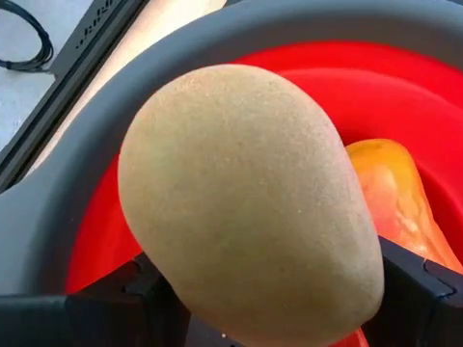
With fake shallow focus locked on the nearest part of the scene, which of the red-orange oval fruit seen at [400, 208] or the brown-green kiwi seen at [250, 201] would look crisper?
The brown-green kiwi

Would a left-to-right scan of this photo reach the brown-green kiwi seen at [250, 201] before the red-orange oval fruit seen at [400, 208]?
Yes

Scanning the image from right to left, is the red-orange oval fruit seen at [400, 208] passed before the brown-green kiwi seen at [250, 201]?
Yes

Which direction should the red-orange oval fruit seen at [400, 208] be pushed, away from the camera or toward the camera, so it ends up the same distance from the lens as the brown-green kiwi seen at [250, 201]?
Toward the camera

